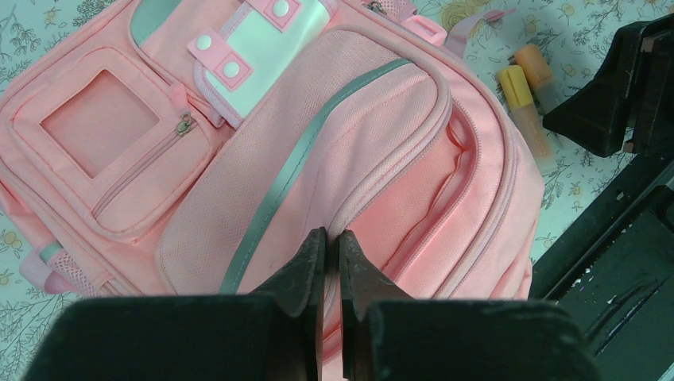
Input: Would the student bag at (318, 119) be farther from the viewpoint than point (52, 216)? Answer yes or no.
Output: no
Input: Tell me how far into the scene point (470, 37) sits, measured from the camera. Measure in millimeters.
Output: 368 mm
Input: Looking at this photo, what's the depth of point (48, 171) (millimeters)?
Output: 258 mm
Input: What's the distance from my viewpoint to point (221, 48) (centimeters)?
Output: 26.6 cm
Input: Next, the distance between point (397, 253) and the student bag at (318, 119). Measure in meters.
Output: 0.093 m
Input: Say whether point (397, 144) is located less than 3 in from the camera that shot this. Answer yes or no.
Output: no
